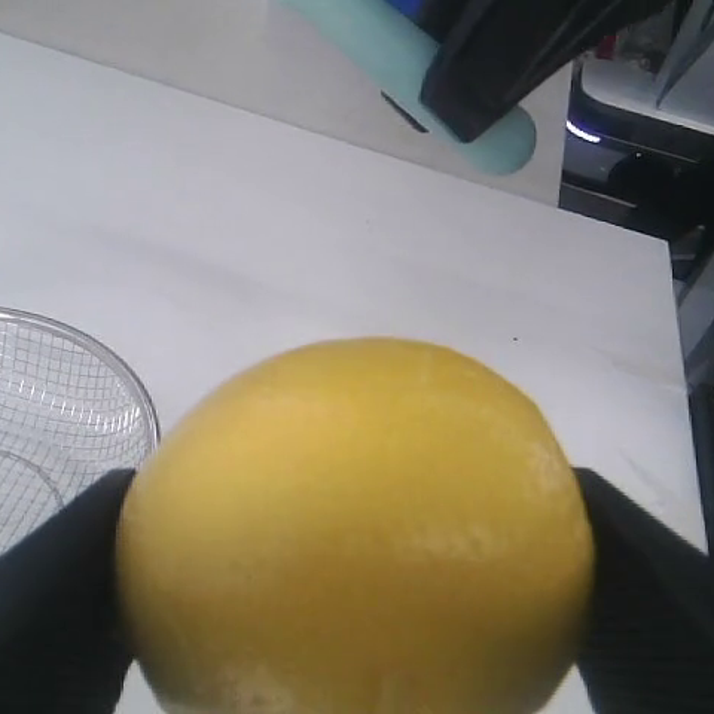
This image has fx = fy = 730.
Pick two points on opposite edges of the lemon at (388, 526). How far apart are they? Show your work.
Physical span: about 6.0 cm
Edges: (119, 526), (588, 526)
Span in pixels = 588 - 119 = 469 px
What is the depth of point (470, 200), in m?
0.71
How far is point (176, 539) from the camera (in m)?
0.09
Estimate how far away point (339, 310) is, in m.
0.54
